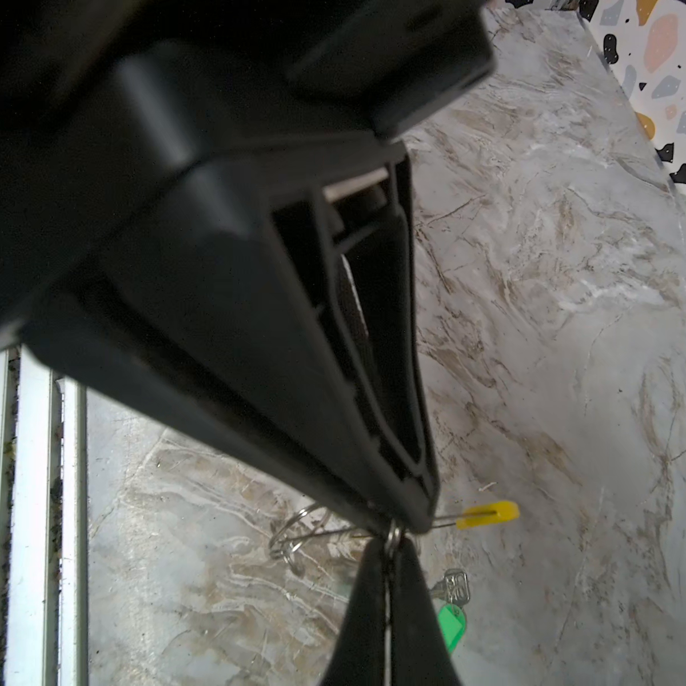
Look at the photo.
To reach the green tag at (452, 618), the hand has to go right.
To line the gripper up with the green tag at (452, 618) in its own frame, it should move 52 mm to the right and 227 mm down.
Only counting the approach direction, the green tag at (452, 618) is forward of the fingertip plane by 112 mm.
